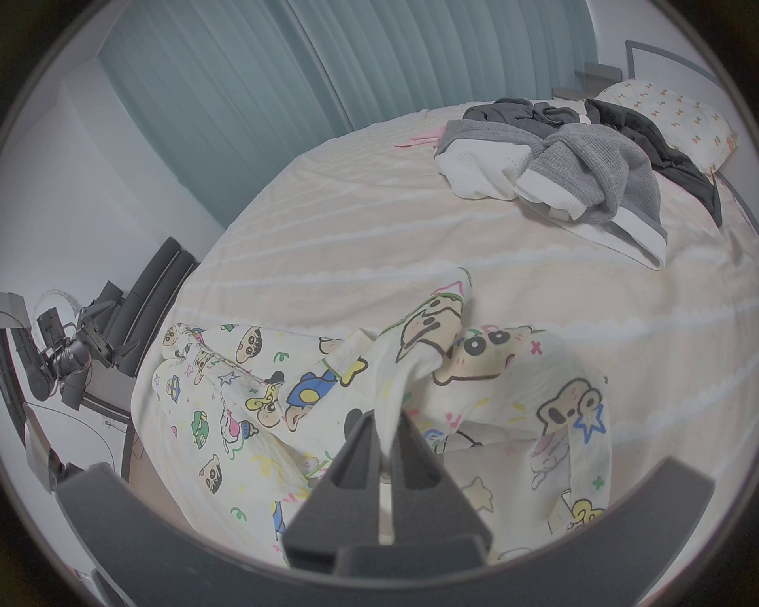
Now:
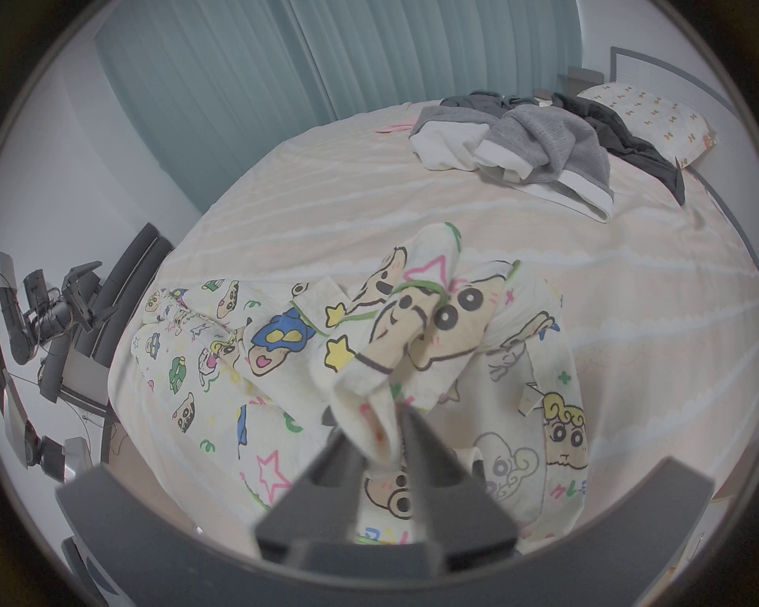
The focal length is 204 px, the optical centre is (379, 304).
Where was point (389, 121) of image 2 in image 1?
[408, 133]
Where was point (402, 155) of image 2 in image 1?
[427, 178]
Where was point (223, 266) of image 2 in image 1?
[240, 308]
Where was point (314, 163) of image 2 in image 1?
[331, 184]
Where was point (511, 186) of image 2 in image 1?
[558, 224]
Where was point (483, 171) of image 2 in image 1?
[525, 204]
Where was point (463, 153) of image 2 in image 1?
[502, 181]
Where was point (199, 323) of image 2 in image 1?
[218, 382]
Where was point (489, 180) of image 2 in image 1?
[533, 216]
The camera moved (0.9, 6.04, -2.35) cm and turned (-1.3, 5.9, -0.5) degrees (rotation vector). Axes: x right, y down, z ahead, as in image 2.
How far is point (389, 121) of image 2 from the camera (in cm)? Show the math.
In image 1: (408, 133)
Lens distortion: too large to triangulate
Depth ≈ 54.9 cm
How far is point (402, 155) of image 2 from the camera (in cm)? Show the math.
In image 1: (427, 178)
Lens distortion: too large to triangulate
Depth ≈ 33.1 cm
